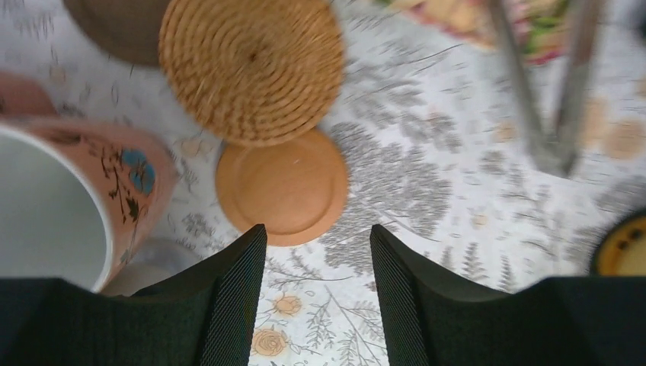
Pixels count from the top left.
As a diptych made by cutting this image in two, which panel omits the pink flowered mug, right or left?
[A] right
[B] left
Answer: A
Relative to the pink flowered mug, is steering to the left a move toward or away from it?
[A] toward
[B] away from
Answer: A
